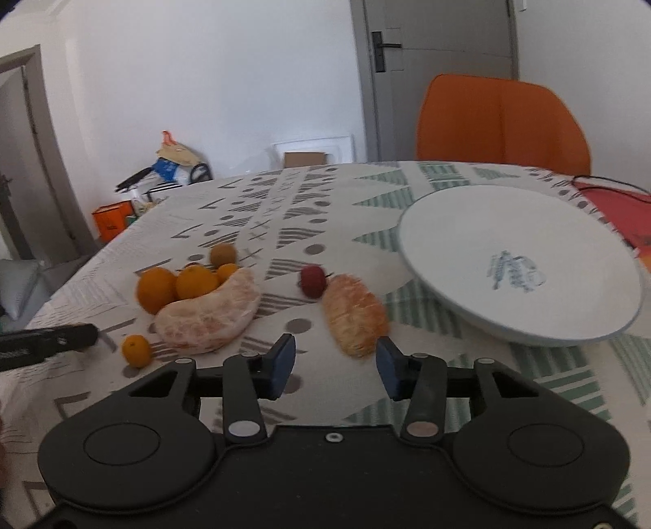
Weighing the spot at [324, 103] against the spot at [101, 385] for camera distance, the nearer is the spot at [101, 385].
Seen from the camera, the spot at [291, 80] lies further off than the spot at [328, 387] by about 124.8 centimetres.
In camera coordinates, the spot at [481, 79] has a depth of 59.8 centimetres.
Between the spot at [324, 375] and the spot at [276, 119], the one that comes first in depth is the spot at [324, 375].
